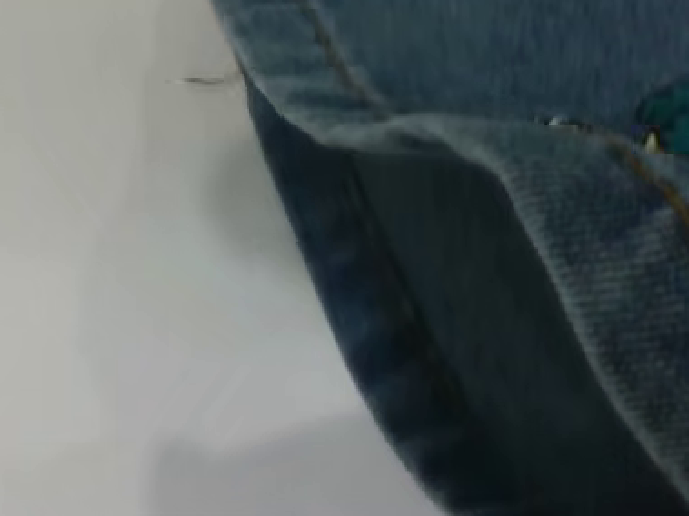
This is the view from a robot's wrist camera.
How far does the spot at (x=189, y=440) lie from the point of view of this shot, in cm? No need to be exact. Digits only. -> 27
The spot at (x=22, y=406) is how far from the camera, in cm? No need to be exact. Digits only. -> 27
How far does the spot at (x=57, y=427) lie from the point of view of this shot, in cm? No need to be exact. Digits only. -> 27
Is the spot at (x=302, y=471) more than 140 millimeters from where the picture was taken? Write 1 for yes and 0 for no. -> 1
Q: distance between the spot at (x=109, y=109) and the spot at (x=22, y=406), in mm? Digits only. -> 74
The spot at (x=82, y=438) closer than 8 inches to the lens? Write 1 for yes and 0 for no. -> 0
